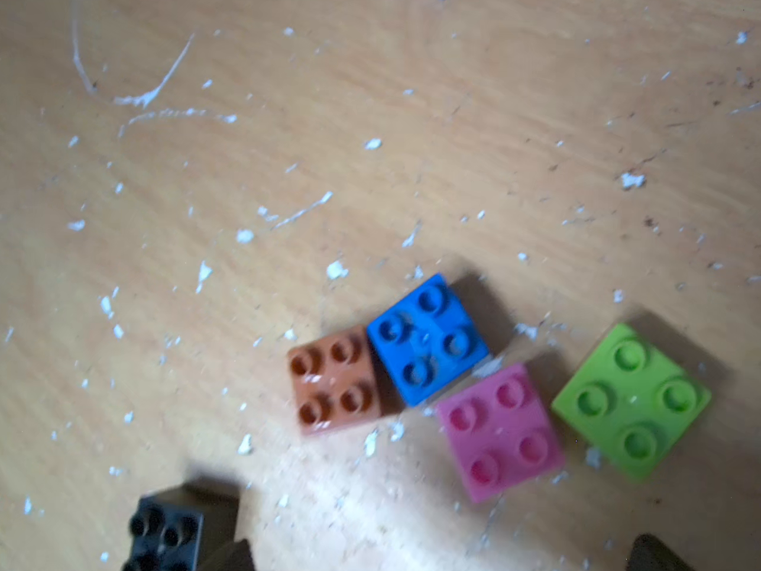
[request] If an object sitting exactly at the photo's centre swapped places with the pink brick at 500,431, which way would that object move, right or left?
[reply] right
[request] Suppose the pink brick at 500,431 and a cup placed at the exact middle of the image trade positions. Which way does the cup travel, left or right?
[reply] right
